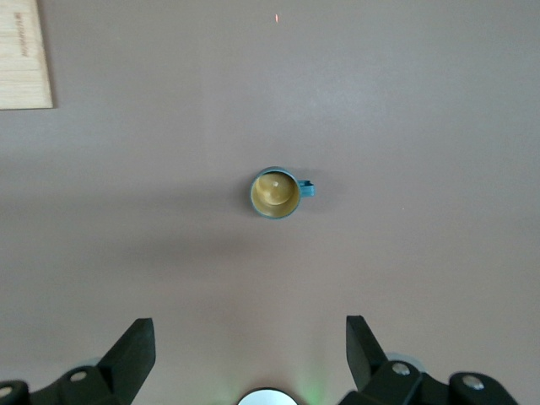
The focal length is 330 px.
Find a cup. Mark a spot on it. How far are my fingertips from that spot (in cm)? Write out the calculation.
Where the fingertips would meet: pixel (250, 322), depth ~ 16.4 cm
Cup: pixel (276, 193), depth ~ 61.2 cm
Forward = object depth - fingertip depth = 61.2 - 16.4 = 44.8 cm
Right of the fingertips ~ 1.9 cm
Down from the fingertips ~ -7.9 cm
Total distance = sqrt(forward**2 + right**2 + down**2) = sqrt(44.8**2 + 1.9**2 + (-7.9)**2) = 45.5 cm
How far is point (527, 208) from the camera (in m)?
0.615
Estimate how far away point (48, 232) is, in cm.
64.0
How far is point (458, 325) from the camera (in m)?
0.666
